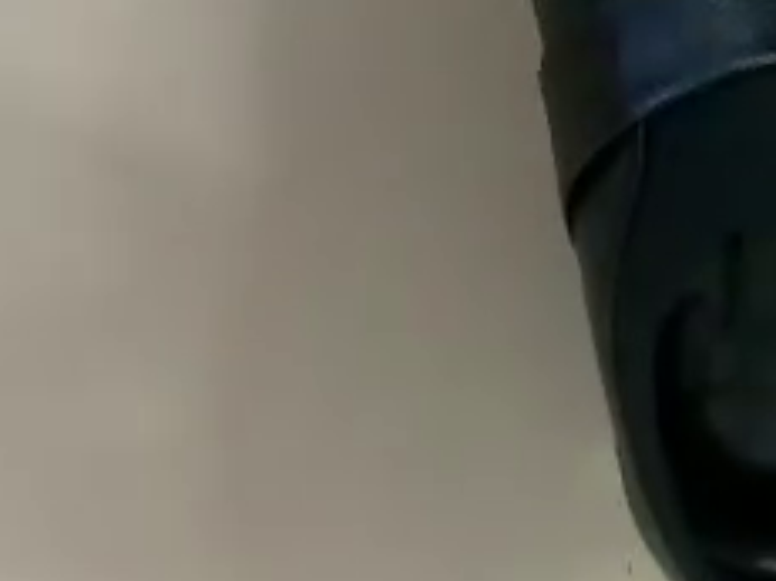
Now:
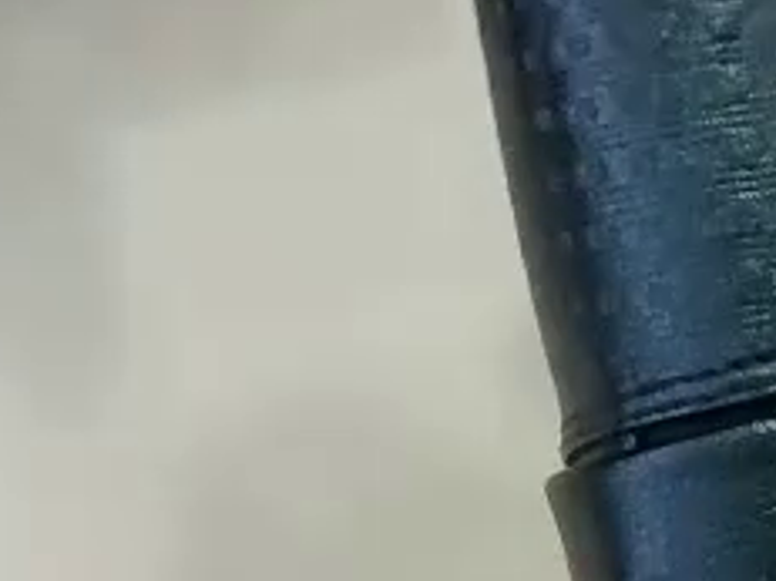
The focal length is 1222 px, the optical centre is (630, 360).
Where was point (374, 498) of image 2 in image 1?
[4, 311]
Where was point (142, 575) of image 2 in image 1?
out of view
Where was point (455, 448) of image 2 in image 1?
[110, 239]
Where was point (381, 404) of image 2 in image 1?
[3, 179]
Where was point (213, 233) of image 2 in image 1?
out of view
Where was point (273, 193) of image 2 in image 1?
out of view
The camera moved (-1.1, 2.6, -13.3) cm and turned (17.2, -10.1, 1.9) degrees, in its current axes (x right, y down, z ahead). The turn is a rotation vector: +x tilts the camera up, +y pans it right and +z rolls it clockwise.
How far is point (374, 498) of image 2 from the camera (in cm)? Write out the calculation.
Same point in image 1: (4, 311)
Lens distortion: too large to triangulate
Depth ≈ 40.1 cm
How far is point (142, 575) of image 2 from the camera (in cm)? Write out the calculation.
Same point in image 1: out of view, so can't triangulate
Depth ≈ 40.7 cm
